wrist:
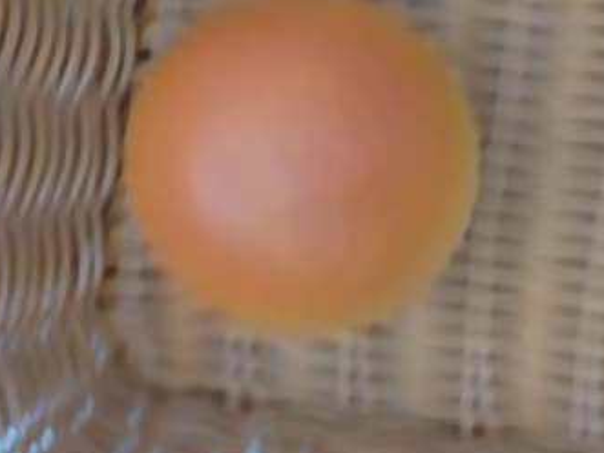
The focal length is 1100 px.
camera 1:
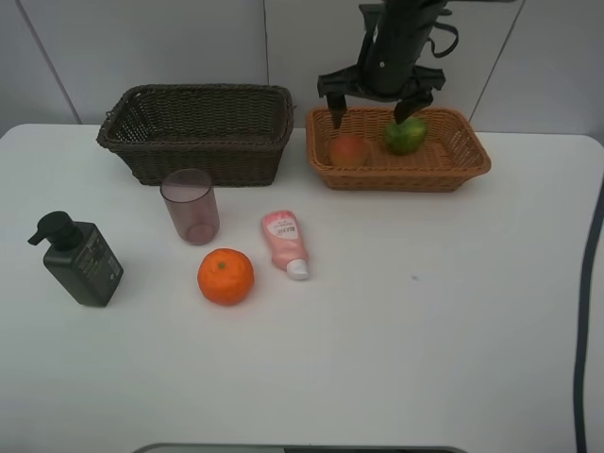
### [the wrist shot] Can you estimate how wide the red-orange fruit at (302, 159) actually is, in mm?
62 mm

